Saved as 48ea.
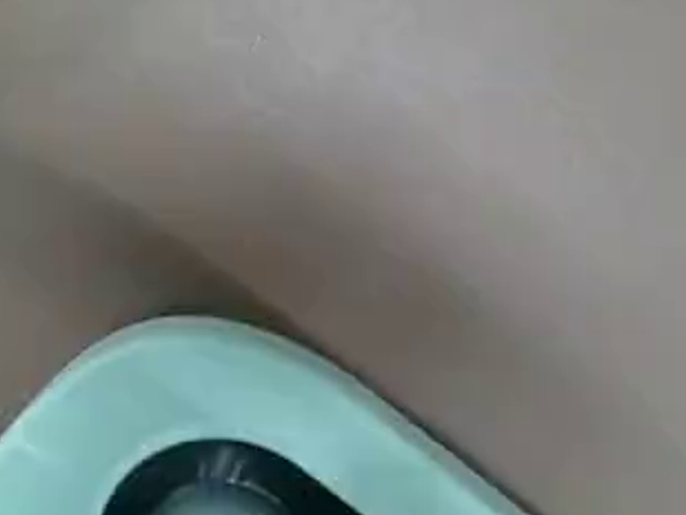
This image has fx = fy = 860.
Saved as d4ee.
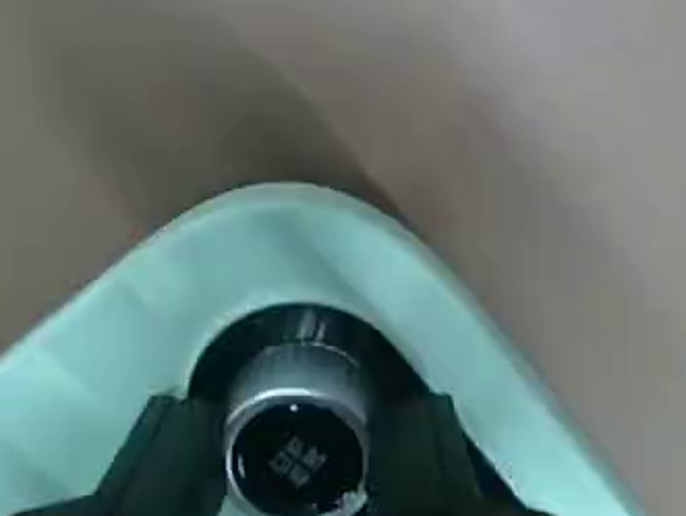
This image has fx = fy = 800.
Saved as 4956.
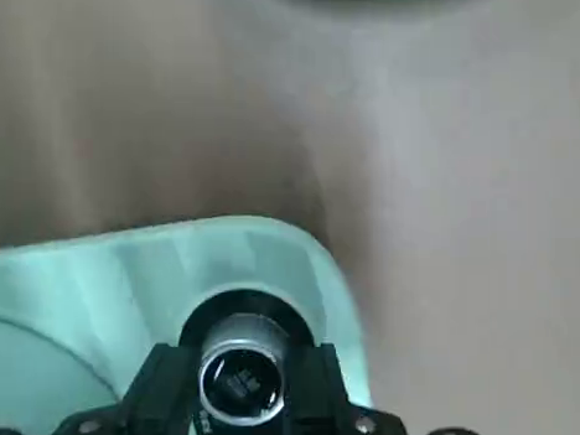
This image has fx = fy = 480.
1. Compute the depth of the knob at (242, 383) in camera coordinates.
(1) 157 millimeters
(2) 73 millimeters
1
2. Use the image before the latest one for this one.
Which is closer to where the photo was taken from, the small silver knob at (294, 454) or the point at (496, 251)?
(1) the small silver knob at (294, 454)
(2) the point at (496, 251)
1
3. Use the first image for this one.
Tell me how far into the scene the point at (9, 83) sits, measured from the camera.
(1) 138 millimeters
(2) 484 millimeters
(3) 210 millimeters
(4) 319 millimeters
3
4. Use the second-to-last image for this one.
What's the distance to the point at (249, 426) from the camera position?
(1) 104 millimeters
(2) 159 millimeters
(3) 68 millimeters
2
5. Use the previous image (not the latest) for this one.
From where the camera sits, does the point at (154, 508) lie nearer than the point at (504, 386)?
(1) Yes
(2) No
1
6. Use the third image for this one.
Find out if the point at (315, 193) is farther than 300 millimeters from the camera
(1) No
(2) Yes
1
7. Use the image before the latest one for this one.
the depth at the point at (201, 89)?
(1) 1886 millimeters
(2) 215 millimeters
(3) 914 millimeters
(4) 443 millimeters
2
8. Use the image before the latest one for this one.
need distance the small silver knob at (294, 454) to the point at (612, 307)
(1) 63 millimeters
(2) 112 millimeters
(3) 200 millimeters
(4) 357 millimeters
2
